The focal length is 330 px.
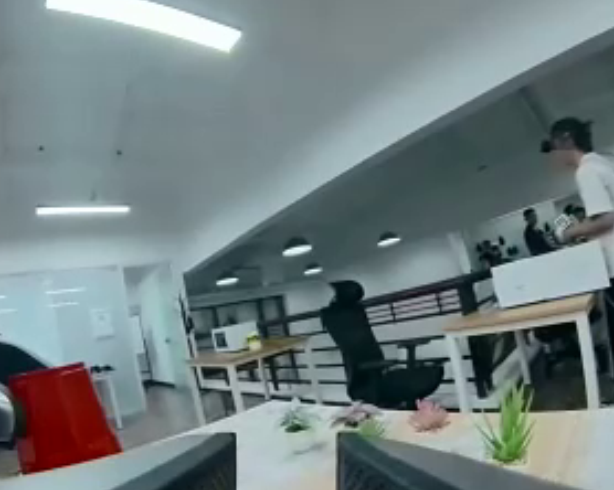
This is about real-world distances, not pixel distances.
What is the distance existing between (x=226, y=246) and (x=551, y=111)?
5660mm

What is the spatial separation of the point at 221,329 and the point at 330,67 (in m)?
2.824

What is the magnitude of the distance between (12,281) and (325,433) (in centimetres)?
537.2

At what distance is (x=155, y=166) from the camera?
484.6 cm

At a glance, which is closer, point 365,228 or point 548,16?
point 548,16

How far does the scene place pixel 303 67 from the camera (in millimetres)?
3372

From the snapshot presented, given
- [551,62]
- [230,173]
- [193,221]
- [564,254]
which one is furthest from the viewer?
[193,221]

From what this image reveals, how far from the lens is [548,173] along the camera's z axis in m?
5.193

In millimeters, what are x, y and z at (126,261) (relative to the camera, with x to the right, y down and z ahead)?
(-2949, 241, 5021)

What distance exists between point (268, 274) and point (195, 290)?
52.47 inches

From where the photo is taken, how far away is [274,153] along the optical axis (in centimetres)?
382.3

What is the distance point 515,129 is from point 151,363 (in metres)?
7.780

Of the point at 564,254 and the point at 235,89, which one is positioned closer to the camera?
the point at 564,254

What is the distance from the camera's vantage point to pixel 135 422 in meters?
3.730

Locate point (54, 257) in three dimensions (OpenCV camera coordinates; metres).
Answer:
(-3.824, 0.126, 4.275)

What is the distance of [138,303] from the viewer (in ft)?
18.659

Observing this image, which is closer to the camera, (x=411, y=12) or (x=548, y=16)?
(x=548, y=16)

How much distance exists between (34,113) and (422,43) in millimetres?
4046

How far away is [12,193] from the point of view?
3987mm

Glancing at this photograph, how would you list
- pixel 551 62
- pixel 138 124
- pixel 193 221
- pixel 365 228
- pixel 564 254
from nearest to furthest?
pixel 564 254 < pixel 551 62 < pixel 138 124 < pixel 193 221 < pixel 365 228

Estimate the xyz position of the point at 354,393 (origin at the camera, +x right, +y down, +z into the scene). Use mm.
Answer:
(309, 936, 1972)

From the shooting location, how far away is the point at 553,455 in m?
0.323

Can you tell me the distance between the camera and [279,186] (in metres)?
3.784
